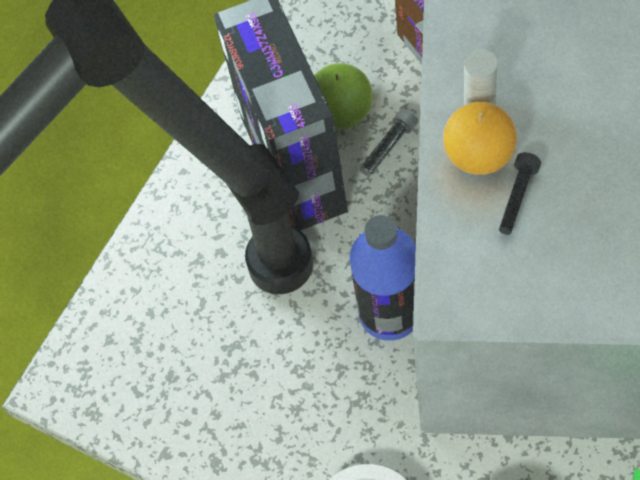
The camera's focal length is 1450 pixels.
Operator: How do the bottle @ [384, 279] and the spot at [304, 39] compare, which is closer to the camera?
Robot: the bottle @ [384, 279]
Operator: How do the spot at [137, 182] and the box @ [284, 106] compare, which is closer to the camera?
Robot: the box @ [284, 106]
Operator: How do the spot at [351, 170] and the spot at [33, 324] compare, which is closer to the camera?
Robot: the spot at [351, 170]
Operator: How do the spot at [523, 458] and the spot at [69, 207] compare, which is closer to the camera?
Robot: the spot at [523, 458]
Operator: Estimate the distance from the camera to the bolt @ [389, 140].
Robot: 158 cm
